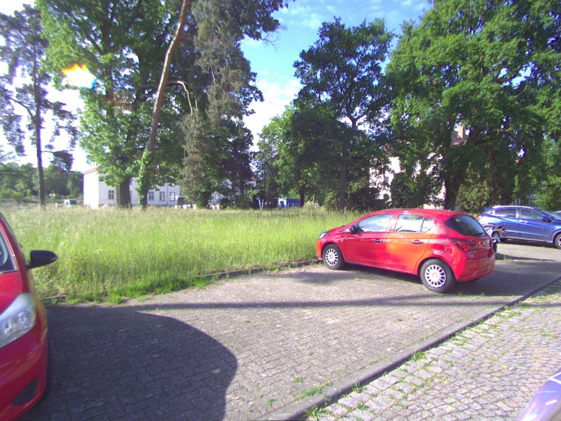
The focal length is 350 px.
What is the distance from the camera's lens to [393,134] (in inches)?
1152

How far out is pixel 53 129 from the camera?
3878 cm

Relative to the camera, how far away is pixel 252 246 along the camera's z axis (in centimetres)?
879

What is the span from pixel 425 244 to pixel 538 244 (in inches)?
421

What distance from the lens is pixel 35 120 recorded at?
36.5 m

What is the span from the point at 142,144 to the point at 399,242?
89.6ft

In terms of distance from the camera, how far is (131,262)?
21.6ft

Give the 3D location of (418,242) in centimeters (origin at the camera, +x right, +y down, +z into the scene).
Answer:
(264, 60, 669)

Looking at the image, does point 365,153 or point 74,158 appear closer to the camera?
point 365,153

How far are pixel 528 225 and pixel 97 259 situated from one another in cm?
1527

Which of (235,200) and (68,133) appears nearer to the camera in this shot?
(68,133)

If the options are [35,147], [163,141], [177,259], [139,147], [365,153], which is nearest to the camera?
[177,259]

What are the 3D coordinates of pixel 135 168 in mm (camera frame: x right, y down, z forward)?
(-11130, -3115, 26718)

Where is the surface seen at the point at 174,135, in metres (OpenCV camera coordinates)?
(-7.98, -5.44, 26.28)

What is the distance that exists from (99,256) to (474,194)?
53285 mm

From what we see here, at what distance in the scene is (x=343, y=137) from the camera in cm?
2713

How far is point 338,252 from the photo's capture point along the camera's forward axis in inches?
321

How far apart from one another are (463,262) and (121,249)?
6358 millimetres

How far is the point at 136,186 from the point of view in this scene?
24.9 metres

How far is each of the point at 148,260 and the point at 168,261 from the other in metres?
0.41

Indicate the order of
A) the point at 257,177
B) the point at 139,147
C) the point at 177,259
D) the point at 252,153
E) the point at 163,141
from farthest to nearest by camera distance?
the point at 252,153
the point at 257,177
the point at 139,147
the point at 163,141
the point at 177,259

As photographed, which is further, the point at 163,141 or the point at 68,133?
the point at 68,133

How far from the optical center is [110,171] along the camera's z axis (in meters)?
25.2
